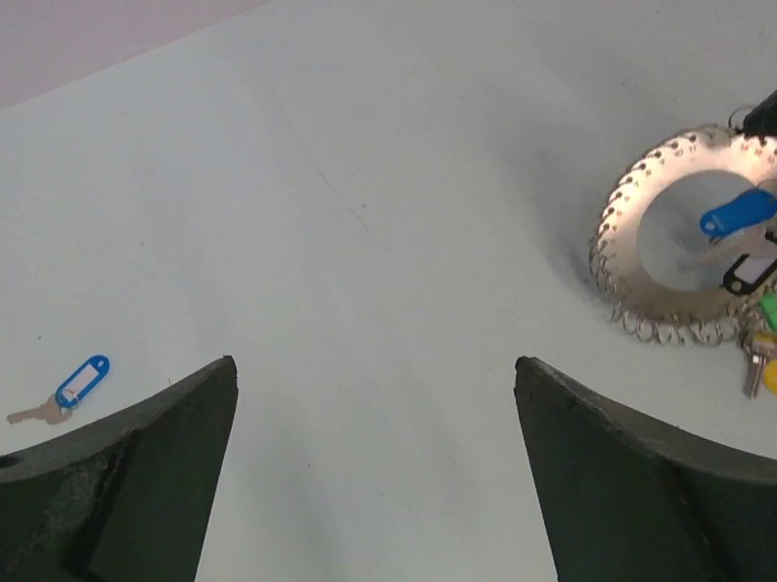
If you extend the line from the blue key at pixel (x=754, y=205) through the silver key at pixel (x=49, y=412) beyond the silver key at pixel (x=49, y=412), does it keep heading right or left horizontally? left
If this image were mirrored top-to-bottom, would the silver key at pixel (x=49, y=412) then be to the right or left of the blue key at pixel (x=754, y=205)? left
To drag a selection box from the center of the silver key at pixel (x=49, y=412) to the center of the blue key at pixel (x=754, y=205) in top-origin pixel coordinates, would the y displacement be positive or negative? negative
